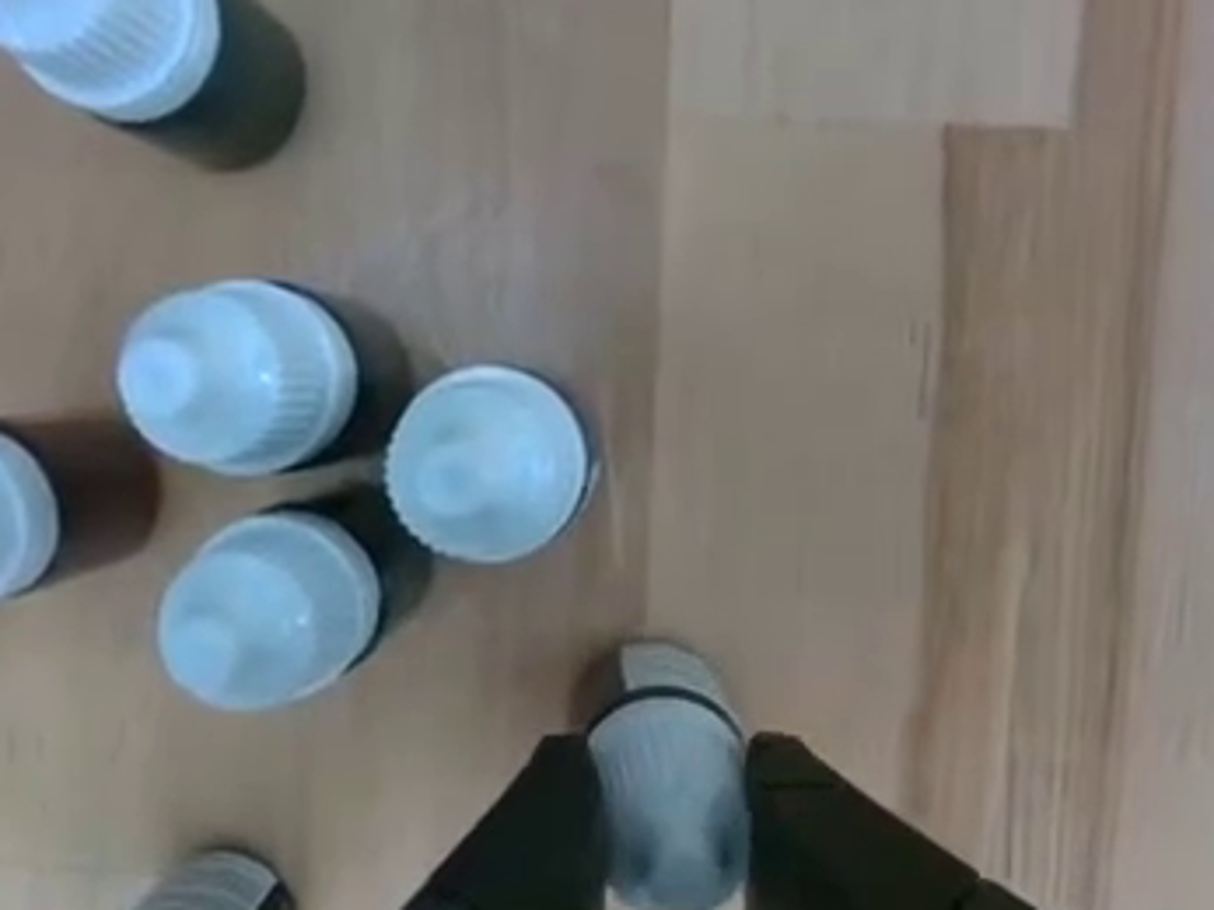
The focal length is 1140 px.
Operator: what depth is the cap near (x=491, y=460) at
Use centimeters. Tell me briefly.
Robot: Depth: 9.6 cm.
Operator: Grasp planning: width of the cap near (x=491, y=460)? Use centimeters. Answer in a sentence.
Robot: I'd say 1.7 cm.
